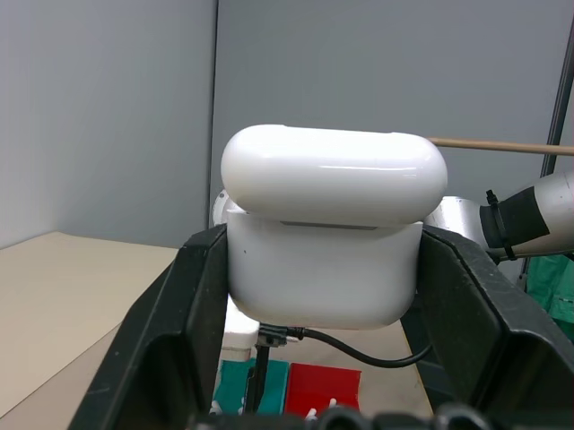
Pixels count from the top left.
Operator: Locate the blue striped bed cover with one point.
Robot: This image doesn't seem to have a blue striped bed cover in it.
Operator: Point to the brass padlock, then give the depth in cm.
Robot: I don't see a brass padlock.
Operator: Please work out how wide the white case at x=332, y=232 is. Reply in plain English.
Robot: The white case at x=332, y=232 is approximately 4.8 cm in width.
